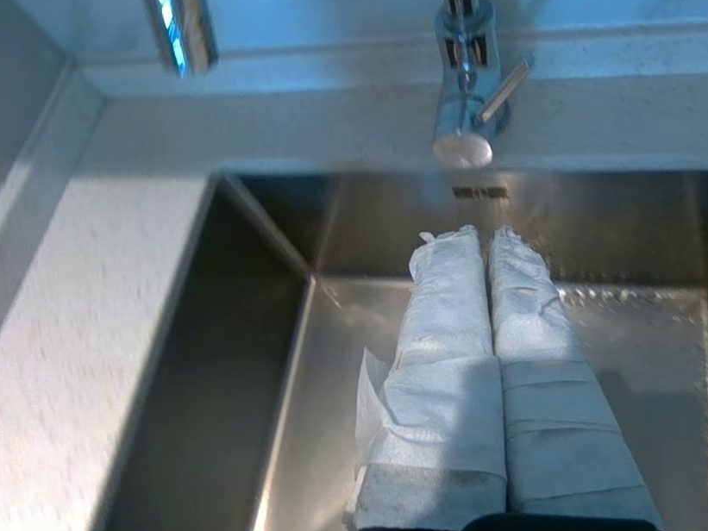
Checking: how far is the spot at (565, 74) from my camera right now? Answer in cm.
47.6 cm.
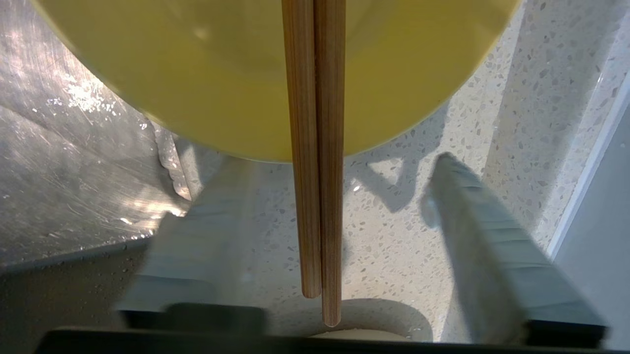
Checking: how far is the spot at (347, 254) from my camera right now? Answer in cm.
19.1 cm.
